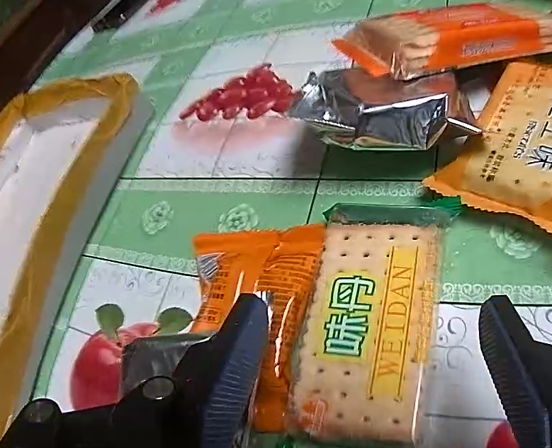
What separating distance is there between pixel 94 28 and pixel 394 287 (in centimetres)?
53.6

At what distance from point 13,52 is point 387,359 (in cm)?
134.3

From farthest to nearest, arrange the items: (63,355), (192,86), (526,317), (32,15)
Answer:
(32,15) > (192,86) > (63,355) > (526,317)

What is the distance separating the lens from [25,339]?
214 millimetres

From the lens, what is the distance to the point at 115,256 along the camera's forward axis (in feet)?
0.804

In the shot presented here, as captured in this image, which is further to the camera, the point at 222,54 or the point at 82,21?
the point at 82,21

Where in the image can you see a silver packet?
(154,357)

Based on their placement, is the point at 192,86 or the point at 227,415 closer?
the point at 227,415

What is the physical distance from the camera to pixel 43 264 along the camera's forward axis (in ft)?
0.746

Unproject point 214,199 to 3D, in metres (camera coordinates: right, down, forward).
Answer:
(-0.034, -0.013, 0.238)

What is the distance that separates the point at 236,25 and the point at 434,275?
0.289 m

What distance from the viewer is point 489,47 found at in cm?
17.7

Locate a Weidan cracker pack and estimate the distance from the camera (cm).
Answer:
[370, 329], 14.4 cm

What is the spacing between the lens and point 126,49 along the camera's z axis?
417 millimetres

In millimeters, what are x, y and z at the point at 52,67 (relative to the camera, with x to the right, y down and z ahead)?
(-303, -191, 492)

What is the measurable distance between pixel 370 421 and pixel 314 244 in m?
0.074

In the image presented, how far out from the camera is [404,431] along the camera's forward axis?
12.3 cm

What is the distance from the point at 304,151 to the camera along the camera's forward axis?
0.231 metres

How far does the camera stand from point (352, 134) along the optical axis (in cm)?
17.7
